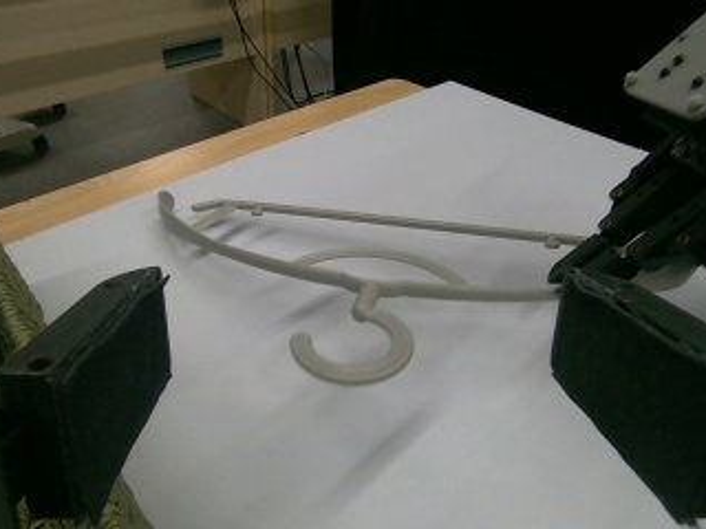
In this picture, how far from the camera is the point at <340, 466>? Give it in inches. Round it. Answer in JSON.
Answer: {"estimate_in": 10}
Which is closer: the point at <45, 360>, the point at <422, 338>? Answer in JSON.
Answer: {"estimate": "point at <45, 360>"}
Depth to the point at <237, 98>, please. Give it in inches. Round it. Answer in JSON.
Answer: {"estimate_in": 74}
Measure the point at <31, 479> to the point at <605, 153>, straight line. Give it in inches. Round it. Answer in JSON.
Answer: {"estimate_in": 24}
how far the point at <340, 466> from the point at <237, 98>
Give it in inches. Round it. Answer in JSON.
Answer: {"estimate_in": 73}
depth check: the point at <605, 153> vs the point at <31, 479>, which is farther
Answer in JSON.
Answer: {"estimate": "point at <605, 153>"}
